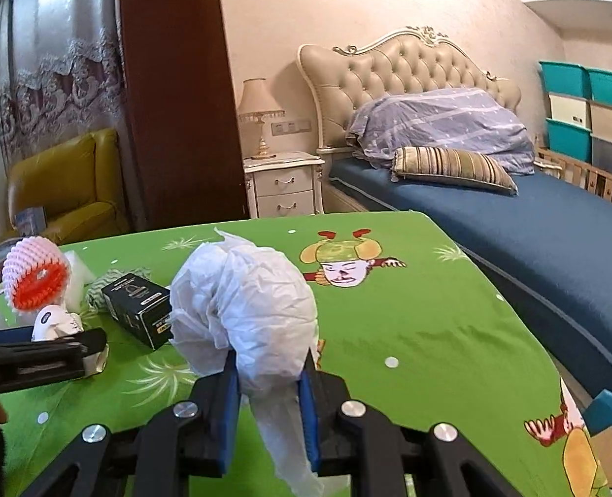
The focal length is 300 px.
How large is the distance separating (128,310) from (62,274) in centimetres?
10.0

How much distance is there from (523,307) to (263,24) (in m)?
1.992

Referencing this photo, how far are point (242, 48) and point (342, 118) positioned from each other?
2.546 ft

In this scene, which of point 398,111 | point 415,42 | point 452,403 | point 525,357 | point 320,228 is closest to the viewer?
point 452,403

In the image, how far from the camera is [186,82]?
63.8cm

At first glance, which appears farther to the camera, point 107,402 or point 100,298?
point 100,298

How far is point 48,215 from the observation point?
1.226 m

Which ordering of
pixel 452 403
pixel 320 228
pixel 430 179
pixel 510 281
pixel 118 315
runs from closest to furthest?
pixel 452 403
pixel 118 315
pixel 320 228
pixel 510 281
pixel 430 179

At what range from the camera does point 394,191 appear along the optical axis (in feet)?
3.895

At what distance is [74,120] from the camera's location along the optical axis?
4.502 feet

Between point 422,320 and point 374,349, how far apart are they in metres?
0.056

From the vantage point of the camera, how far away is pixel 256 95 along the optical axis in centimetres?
158.3

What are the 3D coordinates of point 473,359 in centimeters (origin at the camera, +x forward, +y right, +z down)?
(19.1, 12.8, 7.8)

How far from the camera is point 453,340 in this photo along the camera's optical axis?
0.697 feet

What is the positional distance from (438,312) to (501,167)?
118.8 cm

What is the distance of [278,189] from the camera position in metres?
1.641

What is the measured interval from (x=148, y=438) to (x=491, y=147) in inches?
75.04

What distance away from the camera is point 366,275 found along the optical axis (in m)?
0.310

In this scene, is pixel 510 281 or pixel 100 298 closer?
pixel 100 298

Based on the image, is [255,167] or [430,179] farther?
[255,167]

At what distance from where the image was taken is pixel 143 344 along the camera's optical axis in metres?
0.226

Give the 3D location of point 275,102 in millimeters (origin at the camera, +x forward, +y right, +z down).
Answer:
(1646, -157, -865)

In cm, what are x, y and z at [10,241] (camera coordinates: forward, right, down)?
(96.4, -143.7, -8.6)
